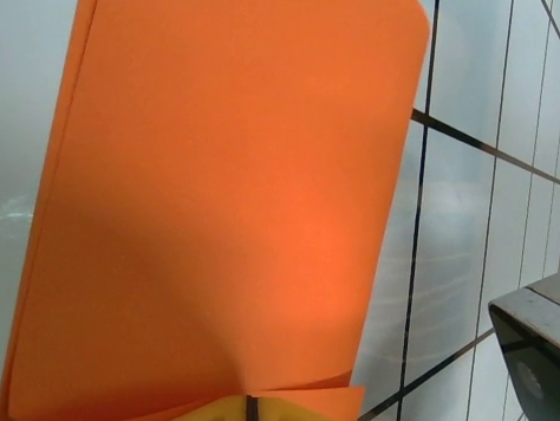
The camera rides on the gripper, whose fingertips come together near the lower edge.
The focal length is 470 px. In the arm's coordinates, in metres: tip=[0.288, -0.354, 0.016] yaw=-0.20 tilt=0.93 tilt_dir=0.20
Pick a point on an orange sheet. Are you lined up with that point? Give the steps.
Orange sheet: pixel (233, 107)
Going straight down, the gripper lands at: (225, 407)
Offset right in the picture ~ 0.001 m
Offset up in the picture ~ 0.060 m
Picture right, in the arm's axes = (cos(yaw), sin(yaw)) = (cos(-0.20), sin(-0.20)) = (0.980, -0.199)
Picture up, in the arm's axes = (-sin(yaw), cos(yaw)) = (0.199, 0.980)
Move = offset right * picture right + offset up * picture up = 0.001 * (0.980, -0.199) + 0.060 * (0.199, 0.980) = (0.013, 0.059) m
New position = tip + move = (0.288, -0.354) + (0.013, 0.059) = (0.301, -0.295) m
Distance to move = sqrt(0.013**2 + 0.059**2) = 0.060 m
Lined up (within 0.02 m)? 0.060 >= 0.02, so no
